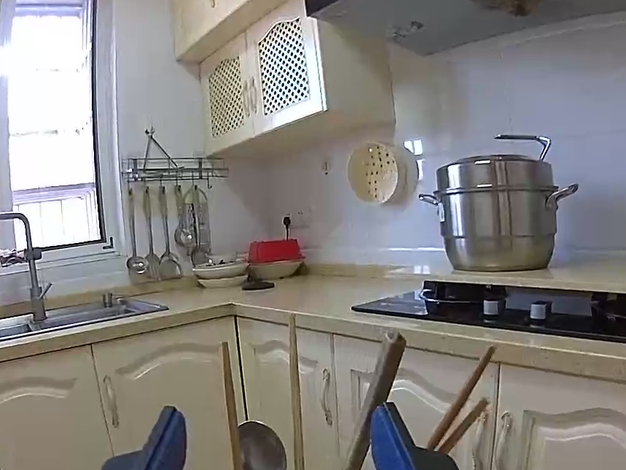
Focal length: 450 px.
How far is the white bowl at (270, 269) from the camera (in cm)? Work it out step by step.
Actual size ≈ 20.0 cm
Opposite edges: (253, 272), (300, 268)
Size in pixels = sqrt((300 - 253)^2 + (272 - 268)^2) = 47 px
Depth = focal length * actual size / size in pixels = 450 * 20.0 / 47 = 191.5 cm
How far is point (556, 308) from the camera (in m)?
0.759
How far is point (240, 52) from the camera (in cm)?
153.8
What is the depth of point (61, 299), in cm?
151.7
